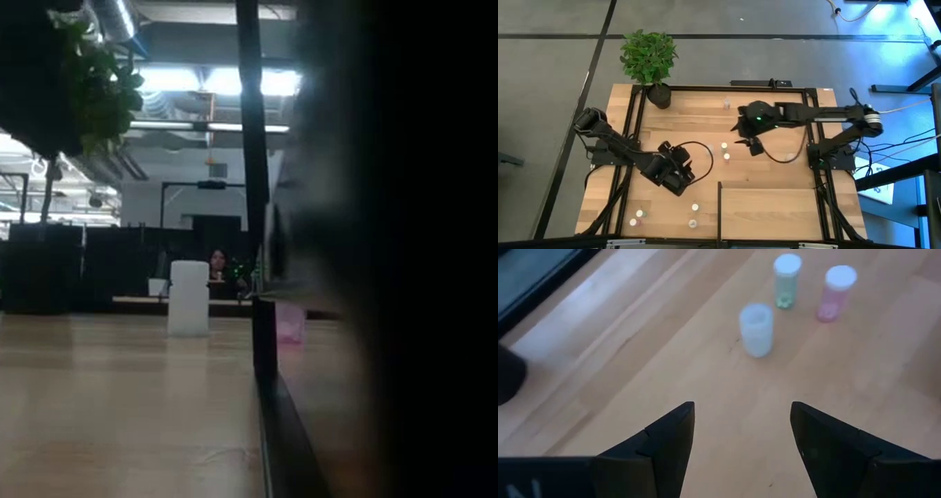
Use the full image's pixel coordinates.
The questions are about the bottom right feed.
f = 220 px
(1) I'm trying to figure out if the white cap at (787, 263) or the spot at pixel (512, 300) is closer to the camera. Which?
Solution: white cap at (787, 263)
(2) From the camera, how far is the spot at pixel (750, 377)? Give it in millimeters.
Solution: 256
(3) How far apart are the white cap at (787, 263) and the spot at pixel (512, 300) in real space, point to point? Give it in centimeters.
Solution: 43.1
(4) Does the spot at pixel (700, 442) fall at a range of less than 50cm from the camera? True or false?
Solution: True
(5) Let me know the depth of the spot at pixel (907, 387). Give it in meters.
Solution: 0.222
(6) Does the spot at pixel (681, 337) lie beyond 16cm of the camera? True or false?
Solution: True
